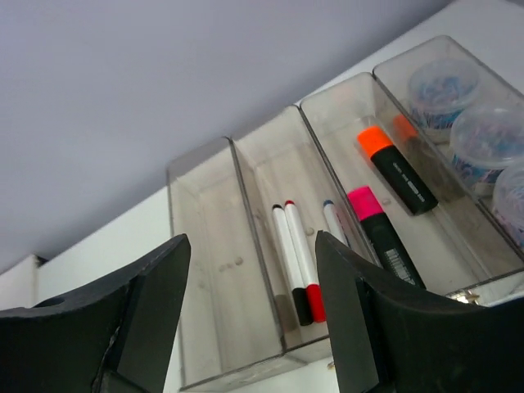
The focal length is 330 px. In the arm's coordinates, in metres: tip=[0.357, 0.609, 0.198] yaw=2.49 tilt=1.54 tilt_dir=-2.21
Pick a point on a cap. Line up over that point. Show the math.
Cap: pixel (373, 139)
Going straight down, the gripper lands at: (318, 329)
Offset right in the picture ≈ 0.079 m
Offset up in the picture ≈ 0.165 m
Picture right, in the arm's axes = (cos(yaw), sin(yaw)) = (cos(2.49), sin(2.49)) = (-0.795, 0.606)
Picture up, in the arm's axes = (-sin(yaw), cos(yaw)) = (-0.606, -0.795)
Move = offset right × picture right + offset up × picture up = 0.079 × (-0.795, 0.606) + 0.165 × (-0.606, -0.795) = (-0.163, -0.083) m
Target = tip + move = (0.357, 0.609) + (-0.163, -0.083) = (0.194, 0.526) m
Distance to move = √((-0.163)² + (-0.083)²) = 0.183 m
Lined up already (within 0.02 m)? 0.183 ≥ 0.02, so no
